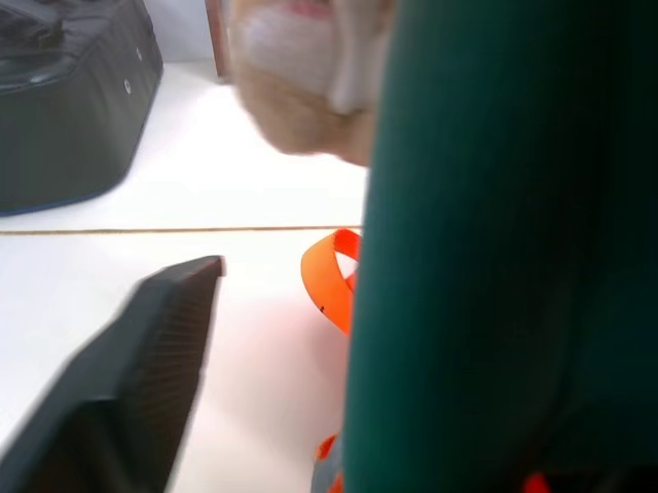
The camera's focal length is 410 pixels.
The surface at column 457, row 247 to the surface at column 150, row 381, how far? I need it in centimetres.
5.1
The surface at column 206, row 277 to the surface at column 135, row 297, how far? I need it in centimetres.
1.6
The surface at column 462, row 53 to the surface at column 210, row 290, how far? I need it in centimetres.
6.6
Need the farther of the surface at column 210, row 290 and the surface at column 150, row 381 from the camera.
surface at column 210, row 290
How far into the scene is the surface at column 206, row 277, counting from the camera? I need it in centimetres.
8.7
